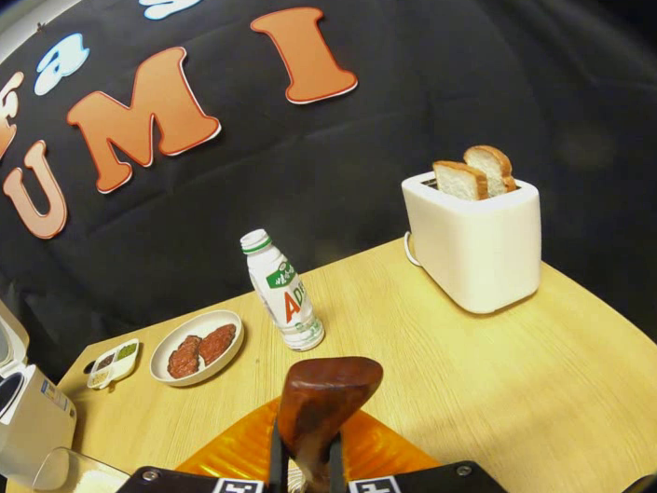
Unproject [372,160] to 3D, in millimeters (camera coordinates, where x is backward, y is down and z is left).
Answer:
(-631, -213, -98)

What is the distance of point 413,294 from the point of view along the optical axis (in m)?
0.431

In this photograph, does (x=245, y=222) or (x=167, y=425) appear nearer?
(x=167, y=425)

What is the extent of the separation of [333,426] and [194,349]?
18.83 inches

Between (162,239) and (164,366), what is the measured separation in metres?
0.362

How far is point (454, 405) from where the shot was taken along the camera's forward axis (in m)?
0.233

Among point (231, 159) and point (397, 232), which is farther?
point (397, 232)

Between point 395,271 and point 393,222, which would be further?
point 393,222

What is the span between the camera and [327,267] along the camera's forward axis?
62.8 centimetres

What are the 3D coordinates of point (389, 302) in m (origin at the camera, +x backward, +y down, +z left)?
(-0.436, 0.093, -0.091)

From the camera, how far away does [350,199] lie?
0.663 m

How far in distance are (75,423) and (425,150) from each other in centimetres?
102.1

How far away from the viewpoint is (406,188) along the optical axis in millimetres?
424

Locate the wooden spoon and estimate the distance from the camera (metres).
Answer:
(319, 411), 0.080 metres

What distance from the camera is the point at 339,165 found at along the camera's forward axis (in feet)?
2.066

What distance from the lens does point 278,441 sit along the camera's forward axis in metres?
0.089

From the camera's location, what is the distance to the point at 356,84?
562mm

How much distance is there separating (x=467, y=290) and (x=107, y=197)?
2.601 feet
